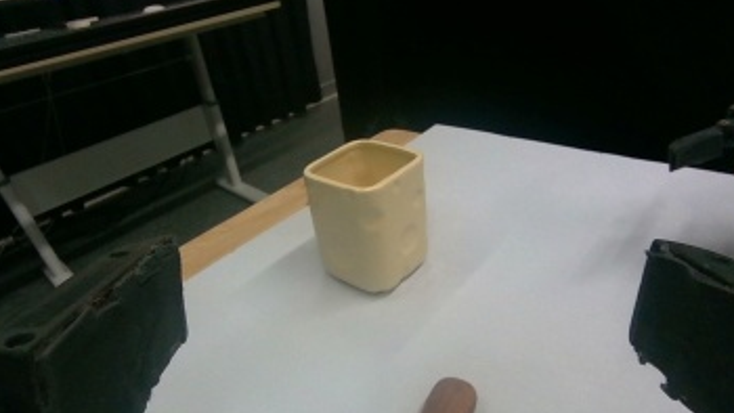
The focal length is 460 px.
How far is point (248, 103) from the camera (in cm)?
241.8
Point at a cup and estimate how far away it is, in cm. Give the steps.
Pixel: (357, 175)
Edges: (362, 140), (371, 291)
Size in pixels = √((371 - 362)² + (291 - 140)²) = 151 px
Real size ≈ 13.7 cm
Distance = focal length · real size / size in pixels = 460 · 13.7 / 151 = 41.7 cm
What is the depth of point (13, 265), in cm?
169.3
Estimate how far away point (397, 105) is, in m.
1.228
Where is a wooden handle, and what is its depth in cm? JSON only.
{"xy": [449, 405], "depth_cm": 28.9}
